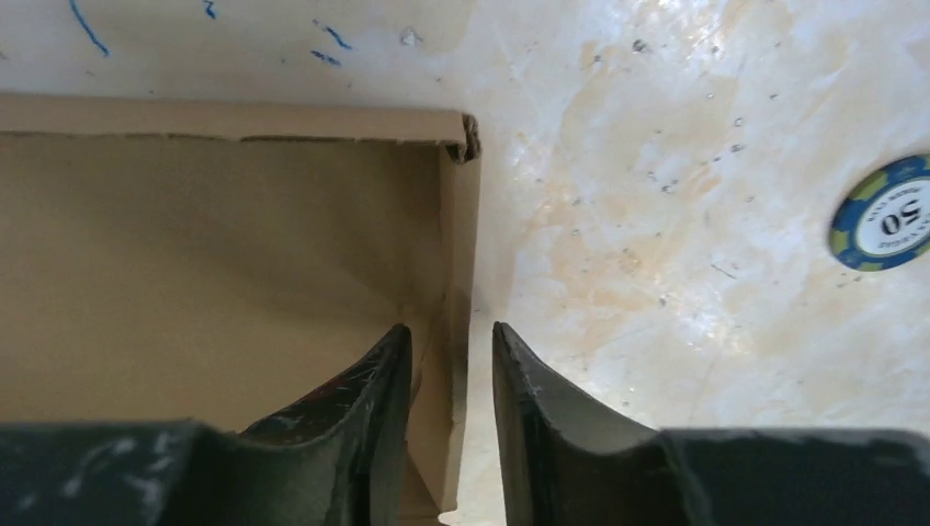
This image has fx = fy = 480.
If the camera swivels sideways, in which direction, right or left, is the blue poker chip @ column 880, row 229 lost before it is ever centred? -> Left
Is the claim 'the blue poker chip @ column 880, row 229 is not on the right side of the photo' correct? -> No
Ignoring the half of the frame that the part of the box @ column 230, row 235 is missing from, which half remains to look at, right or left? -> Left
